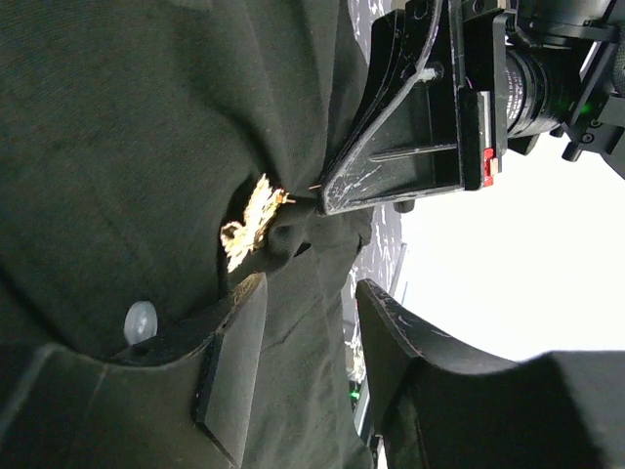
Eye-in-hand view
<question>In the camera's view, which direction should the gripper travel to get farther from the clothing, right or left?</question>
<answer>right</answer>
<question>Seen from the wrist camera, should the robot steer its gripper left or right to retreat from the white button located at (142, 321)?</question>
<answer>right</answer>
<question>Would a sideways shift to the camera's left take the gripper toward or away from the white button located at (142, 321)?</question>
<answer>toward</answer>
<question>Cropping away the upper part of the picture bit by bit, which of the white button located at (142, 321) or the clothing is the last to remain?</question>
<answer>the white button</answer>
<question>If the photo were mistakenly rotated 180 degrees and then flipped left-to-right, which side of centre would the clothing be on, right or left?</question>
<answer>left</answer>
